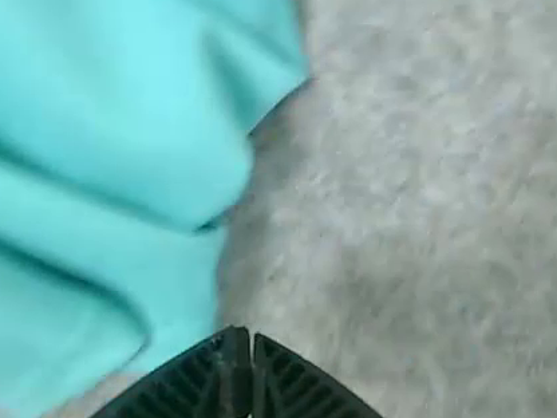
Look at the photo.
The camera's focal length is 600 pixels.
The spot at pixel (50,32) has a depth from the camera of 0.146 m.
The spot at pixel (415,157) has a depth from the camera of 0.169 m.
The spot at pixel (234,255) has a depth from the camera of 0.171 m.
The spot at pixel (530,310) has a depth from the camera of 0.183 m.
